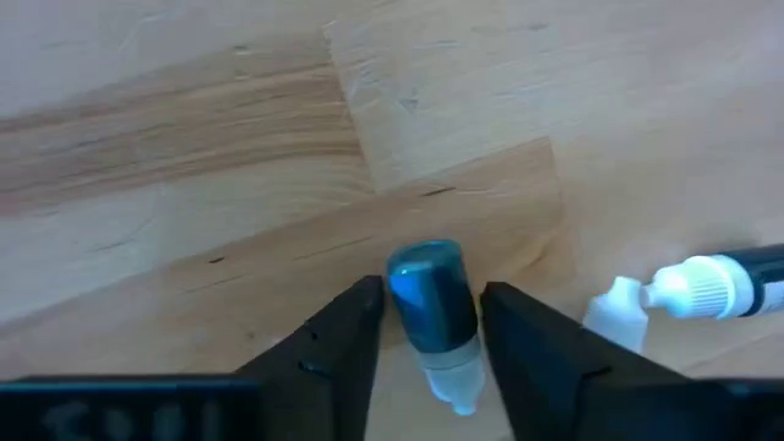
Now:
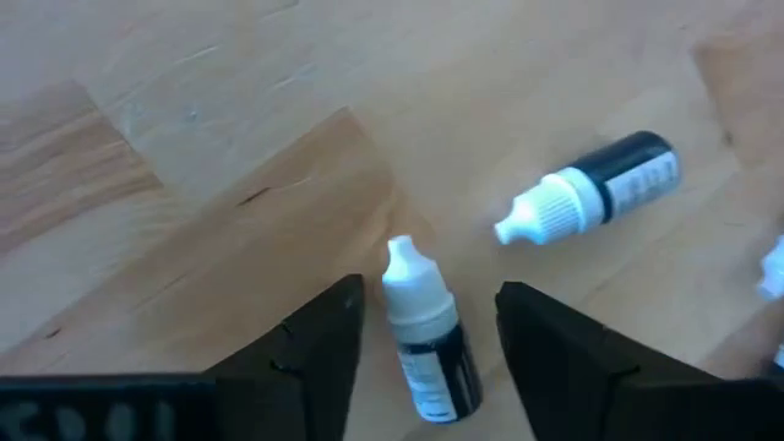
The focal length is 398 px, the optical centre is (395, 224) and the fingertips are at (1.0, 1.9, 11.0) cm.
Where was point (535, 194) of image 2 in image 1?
[690, 271]
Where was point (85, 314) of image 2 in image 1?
[252, 250]
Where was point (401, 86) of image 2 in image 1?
[603, 133]
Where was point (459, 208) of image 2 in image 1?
[607, 260]
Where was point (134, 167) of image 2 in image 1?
[344, 130]
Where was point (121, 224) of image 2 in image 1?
[314, 179]
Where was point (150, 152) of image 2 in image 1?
[363, 121]
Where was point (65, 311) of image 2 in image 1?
[236, 243]
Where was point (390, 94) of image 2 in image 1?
[590, 138]
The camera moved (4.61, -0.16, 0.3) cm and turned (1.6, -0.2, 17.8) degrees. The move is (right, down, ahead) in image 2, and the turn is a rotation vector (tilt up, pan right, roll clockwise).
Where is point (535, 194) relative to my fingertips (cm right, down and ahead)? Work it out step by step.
Match in image 1: (690, 271)
Lens distortion: small
Without the rotation = (690, 271) rotated by (-1.6, 0.2, -17.8) degrees = (694, 189)
Disparity in x = 694 - 535 = 159 px
Pixels from centre = 694 - 395 = 299 px
Depth = (focal length * move right - pixels from centre * move ahead) / disparity = (398 * 4.61 - 299 * 0.3) / 159 = (1834.78 - 89.7) / 159 = 1745.08 / 159 = 11.0 cm
Right of the camera = (x - centre x) * depth / focal length = (535 - 395) * 11.0 / 398 = 3.9 cm
Down from the camera = (y - centre y) * depth / focal length = (194 - 224) * 11.0 / 398 = -0.8 cm
Offset = (right, down, depth) - fingertips = (3.9, -0.8, 11.0) - (1.0, 1.9, 11.0) = (2.9, -2.7, 0.0) cm
Between the fingers? no
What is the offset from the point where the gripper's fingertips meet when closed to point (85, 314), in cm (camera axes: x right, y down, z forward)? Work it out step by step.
Match in image 1: (252, 250)
Lens distortion: small
Without the rotation = (252, 250) rotated by (-1.6, 0.2, -17.8) degrees = (270, 303)
Disparity in x = 270 - 85 = 185 px
Pixels from centre = 270 - 395 = -125 px
Depth = (focal length * move right - pixels from centre * move ahead) / disparity = (398 * 4.61 - (-125) * 0.3) / 185 = (1834.78 - (-37.5)) / 185 = 1872.28 / 185 = 10.1 cm
Right of the camera = (x - centre x) * depth / focal length = (85 - 395) * 10.1 / 398 = -7.9 cm
Down from the camera = (y - centre y) * depth / focal length = (314 - 224) * 10.1 / 398 = 2.3 cm
Offset = (right, down, depth) - fingertips = (-7.9, 2.3, 10.1) - (1.0, 1.9, 11.0) = (-8.9, 0.4, -0.9) cm
Between the fingers? no
